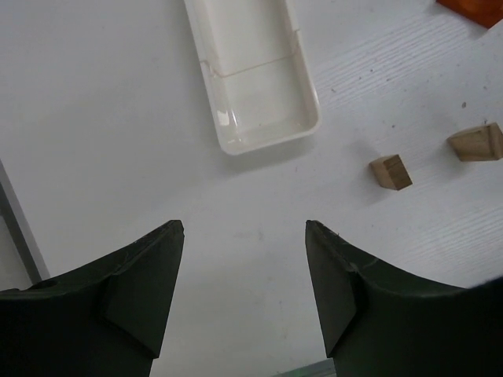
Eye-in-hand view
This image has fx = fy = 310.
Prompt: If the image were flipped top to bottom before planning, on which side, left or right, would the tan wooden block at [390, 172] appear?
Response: right

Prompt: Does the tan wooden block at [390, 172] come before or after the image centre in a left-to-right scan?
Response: after

